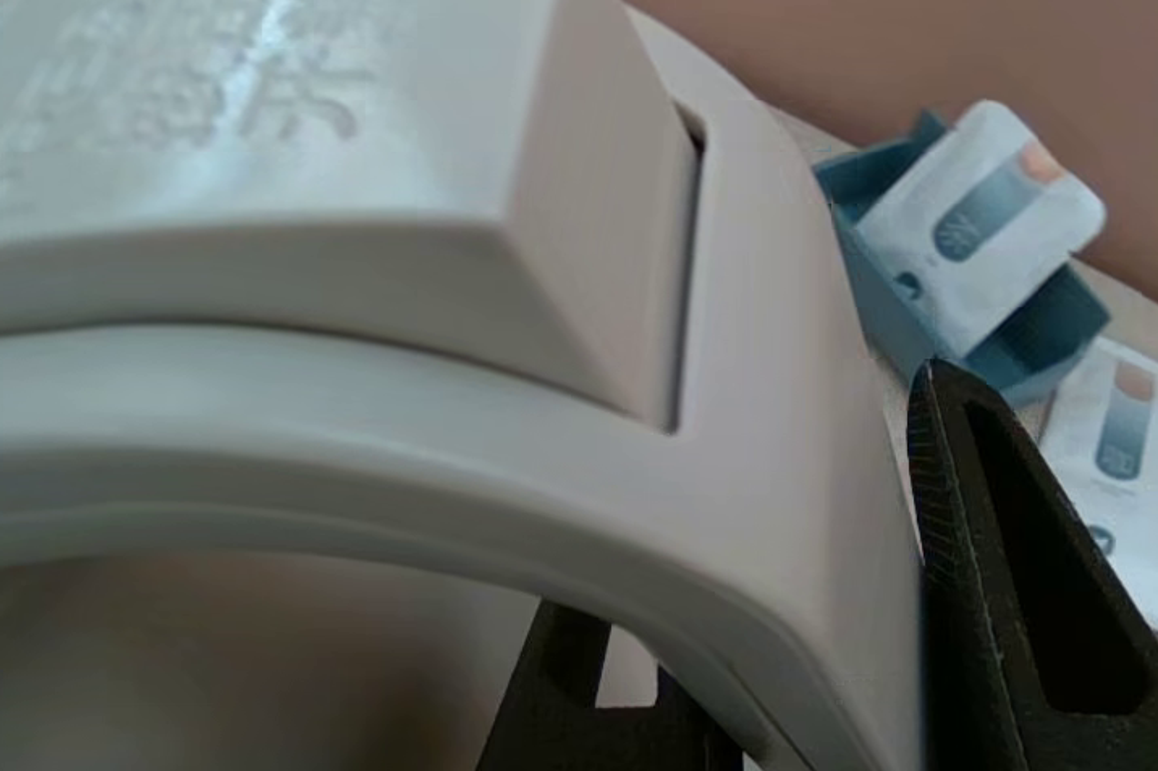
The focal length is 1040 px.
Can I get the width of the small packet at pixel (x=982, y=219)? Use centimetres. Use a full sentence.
A grasp on the small packet at pixel (x=982, y=219) requires a jaw opening of about 7.1cm.
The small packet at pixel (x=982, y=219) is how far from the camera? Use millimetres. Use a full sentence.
Along the camera's viewing axis, the small packet at pixel (x=982, y=219) is 379mm out.
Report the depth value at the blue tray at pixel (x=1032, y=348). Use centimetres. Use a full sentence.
The estimated depth of the blue tray at pixel (x=1032, y=348) from the camera is 39.5cm.
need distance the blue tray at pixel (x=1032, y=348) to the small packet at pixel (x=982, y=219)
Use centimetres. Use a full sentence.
distance from the blue tray at pixel (x=1032, y=348) to the small packet at pixel (x=982, y=219) is roughly 5.4cm
